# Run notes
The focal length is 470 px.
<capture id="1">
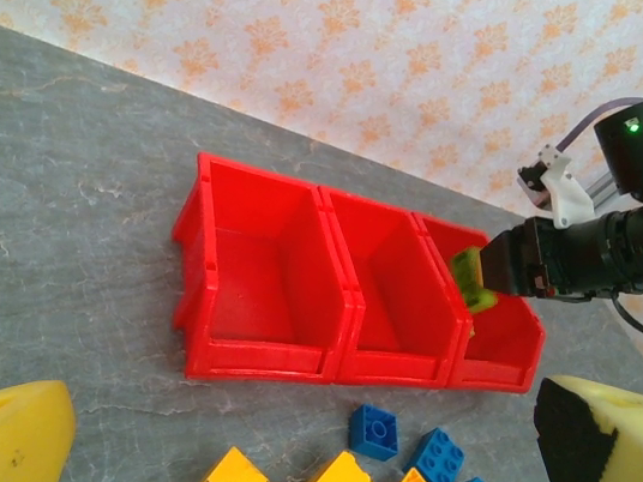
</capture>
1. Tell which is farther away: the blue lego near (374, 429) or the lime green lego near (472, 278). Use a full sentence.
Of the blue lego near (374, 429) and the lime green lego near (472, 278), the one with the larger depth is the lime green lego.
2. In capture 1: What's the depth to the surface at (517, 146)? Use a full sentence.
The surface at (517, 146) lies at roughly 32.1 inches from the camera.
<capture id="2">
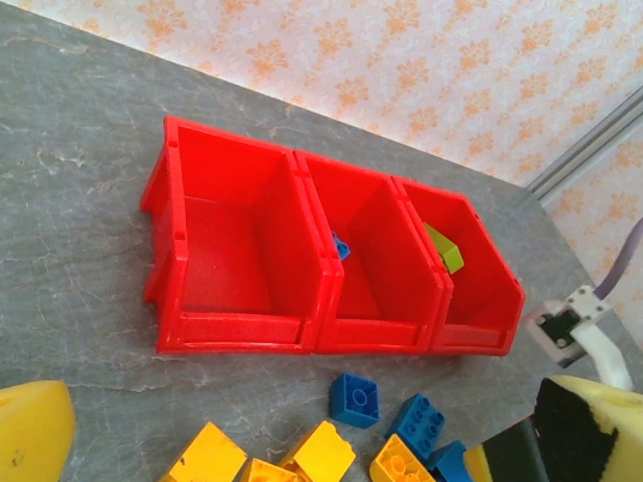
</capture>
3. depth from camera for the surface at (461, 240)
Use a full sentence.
In this image, the depth of the surface at (461, 240) is roughly 21.9 inches.
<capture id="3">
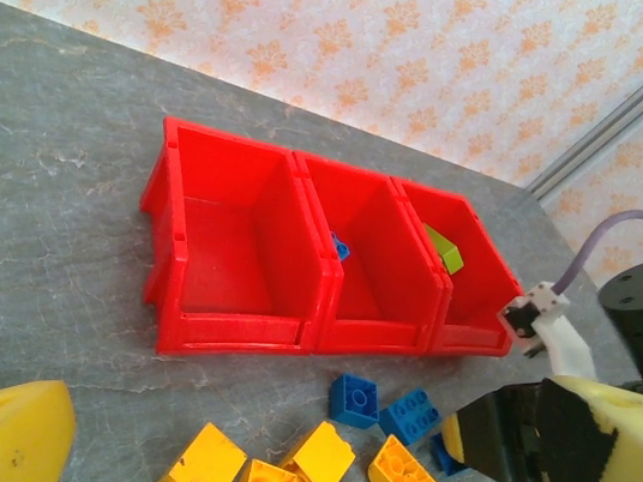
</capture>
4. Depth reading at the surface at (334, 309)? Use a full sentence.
The distance from the camera to the surface at (334, 309) is 14.2 inches.
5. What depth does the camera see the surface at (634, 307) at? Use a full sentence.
Looking through the camera, the surface at (634, 307) is about 10.0 inches away.
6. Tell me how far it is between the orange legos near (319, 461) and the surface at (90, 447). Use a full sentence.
Measured point to point, the orange legos near (319, 461) and the surface at (90, 447) are 5.5 inches apart.
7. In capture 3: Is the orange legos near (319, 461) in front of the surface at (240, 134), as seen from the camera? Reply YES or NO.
YES.
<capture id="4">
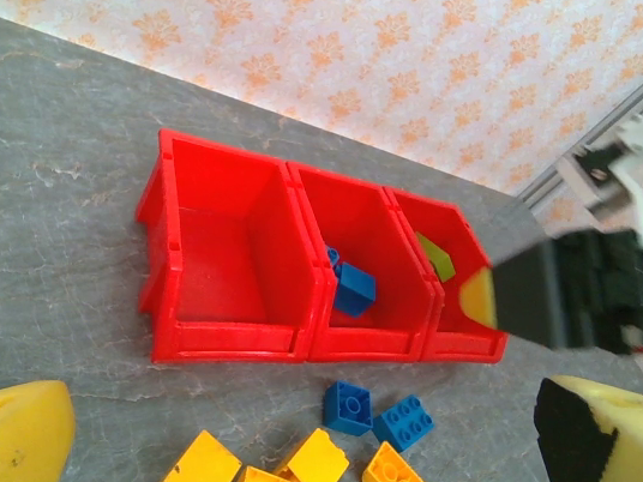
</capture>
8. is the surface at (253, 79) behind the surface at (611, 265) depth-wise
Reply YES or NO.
YES.
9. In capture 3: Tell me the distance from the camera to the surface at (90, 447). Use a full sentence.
The image puts the surface at (90, 447) at a depth of 10.6 inches.
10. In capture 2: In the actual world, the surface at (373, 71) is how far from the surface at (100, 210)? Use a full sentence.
The 3D distance between the surface at (373, 71) and the surface at (100, 210) comes to 18.1 inches.
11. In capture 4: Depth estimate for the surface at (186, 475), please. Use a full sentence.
Along the camera's viewing axis, the surface at (186, 475) is 10.5 inches out.
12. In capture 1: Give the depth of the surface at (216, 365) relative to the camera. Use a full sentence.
From where the picture was taken, the surface at (216, 365) is about 12.7 inches away.
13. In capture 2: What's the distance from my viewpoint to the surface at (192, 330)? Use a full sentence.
The image puts the surface at (192, 330) at a depth of 12.1 inches.
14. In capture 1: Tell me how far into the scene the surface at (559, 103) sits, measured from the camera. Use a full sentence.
Seen from the camera, the surface at (559, 103) lies at a depth of 30.1 inches.
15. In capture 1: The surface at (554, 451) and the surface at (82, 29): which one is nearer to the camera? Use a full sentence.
Between the surface at (554, 451) and the surface at (82, 29), the one closer to the camera is the surface at (554, 451).
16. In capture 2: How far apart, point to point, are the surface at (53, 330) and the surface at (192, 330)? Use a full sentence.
Measured in 3D, the distance from the surface at (53, 330) to the surface at (192, 330) is 3.6 inches.
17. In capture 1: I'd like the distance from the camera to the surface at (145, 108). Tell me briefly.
The surface at (145, 108) is at a depth of 20.8 inches.
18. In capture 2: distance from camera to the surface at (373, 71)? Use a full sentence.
The distance between the lens and the surface at (373, 71) is 27.0 inches.
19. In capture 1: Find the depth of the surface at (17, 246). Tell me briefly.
The surface at (17, 246) sits 13.3 inches from the camera.
